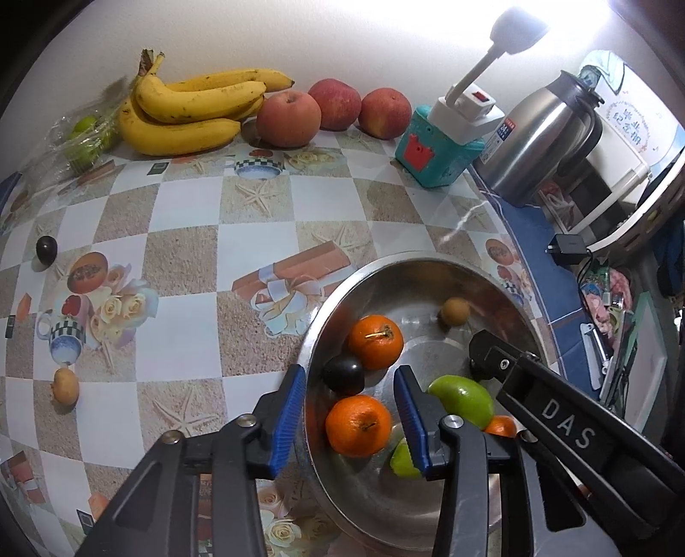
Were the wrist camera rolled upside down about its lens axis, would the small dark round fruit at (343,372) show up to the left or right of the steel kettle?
Right
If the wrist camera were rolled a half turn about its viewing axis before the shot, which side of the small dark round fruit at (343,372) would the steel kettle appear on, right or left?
Left
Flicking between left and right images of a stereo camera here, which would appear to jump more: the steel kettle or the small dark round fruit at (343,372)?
The small dark round fruit
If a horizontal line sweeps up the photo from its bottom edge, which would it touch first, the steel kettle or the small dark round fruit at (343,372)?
The small dark round fruit
